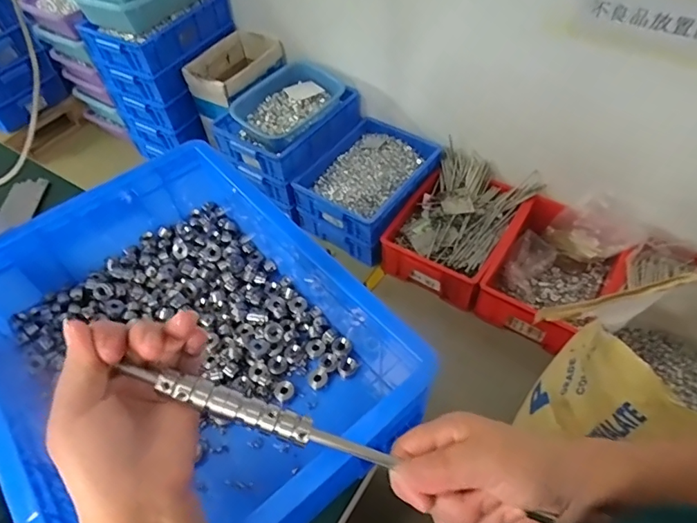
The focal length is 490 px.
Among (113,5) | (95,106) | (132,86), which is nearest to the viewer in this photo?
(113,5)

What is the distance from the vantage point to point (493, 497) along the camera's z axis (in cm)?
30.2

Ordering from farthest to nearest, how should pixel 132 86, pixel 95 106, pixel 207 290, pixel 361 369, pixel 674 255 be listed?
pixel 95 106, pixel 132 86, pixel 674 255, pixel 207 290, pixel 361 369

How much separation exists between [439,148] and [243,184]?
121.4 cm

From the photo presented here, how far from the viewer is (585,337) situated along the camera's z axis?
0.93 metres

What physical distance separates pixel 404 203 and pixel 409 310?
1.132 ft

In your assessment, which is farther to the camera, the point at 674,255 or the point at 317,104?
the point at 317,104

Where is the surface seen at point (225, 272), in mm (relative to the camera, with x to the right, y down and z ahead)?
(-143, 12, 563)

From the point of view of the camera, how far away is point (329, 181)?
5.174ft

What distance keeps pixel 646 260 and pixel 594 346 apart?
69.3 cm

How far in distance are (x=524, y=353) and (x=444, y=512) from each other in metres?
1.16

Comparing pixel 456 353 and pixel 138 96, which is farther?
pixel 138 96

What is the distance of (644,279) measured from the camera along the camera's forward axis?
4.389ft

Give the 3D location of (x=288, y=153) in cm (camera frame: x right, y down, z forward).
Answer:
(-18.0, -32.4, 146.6)

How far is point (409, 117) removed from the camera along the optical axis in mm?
1661

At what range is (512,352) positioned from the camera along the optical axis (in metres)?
1.39

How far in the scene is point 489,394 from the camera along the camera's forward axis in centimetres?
148.1

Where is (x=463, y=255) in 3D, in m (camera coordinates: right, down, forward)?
(0.326, -0.017, 1.377)

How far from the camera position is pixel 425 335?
151.8 cm

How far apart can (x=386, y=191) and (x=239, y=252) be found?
1017 mm

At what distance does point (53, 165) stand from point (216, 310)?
6.894ft

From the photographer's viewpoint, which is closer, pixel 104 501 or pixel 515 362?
pixel 104 501

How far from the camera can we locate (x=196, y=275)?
0.56 meters
